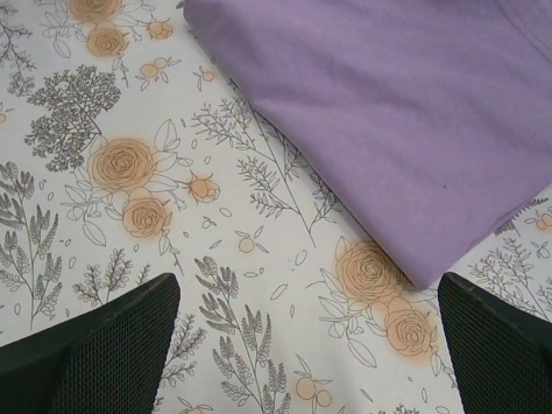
[request] Say how far the spot at pixel (487, 348) is from the spot at pixel (433, 26). Answer in centimeters. No need to be exact.
[reply] About 29 cm apart.
[request] I'd like the distance from the camera to the spot at pixel (439, 167). Answer in centimeters. No need to be exact.
[reply] The spot at pixel (439, 167) sits about 29 cm away.
[request] How far from the camera would you say the spot at pixel (524, 58) is? Answer in centimeters. No need to be exact.
[reply] It's roughly 32 cm from the lens.
[request] Can you estimate how far the spot at pixel (226, 26) is from the spot at pixel (439, 167)? Answer in centimeters. No need to be exact.
[reply] Straight line: 17 cm.
[request] How far away from the viewer does the spot at pixel (433, 26) sit? Answer in centimeters. No need to be exact.
[reply] Roughly 33 cm from the viewpoint.
[request] Give me the depth of the spot at pixel (13, 371). Answer in centimeters. No need to be exact.
[reply] Roughly 7 cm.
[request] Can you tell how far the spot at pixel (487, 348) is from the camera? Answer in centimeters. No need to be exact.
[reply] 10 cm from the camera.
[request] distance from camera to the spot at pixel (226, 26)? Answer in centimeters. No need to be exact.
[reply] Close to 32 cm.
